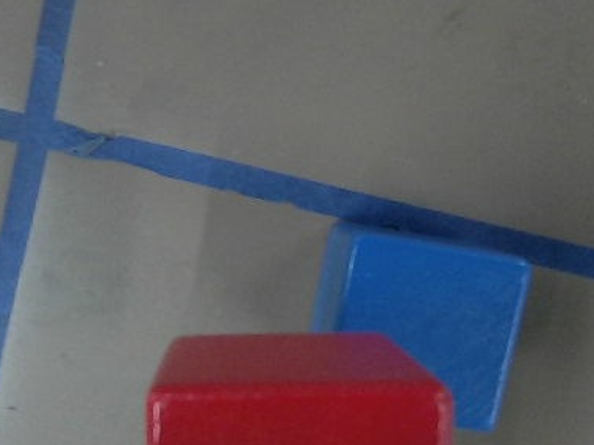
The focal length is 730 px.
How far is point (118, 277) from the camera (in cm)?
24.7
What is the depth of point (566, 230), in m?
0.244
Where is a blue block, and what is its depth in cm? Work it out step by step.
Pixel: (447, 300)
Edge pixels: (315, 304), (512, 347)
Span in the image = sqrt((512 - 315)^2 + (347 - 304)^2) = 202 px
Physical span: about 5.9 cm
Depth = focal length * physical span / span in the image = 730 * 5.9 / 202 = 21.3 cm
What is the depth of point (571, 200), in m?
0.242
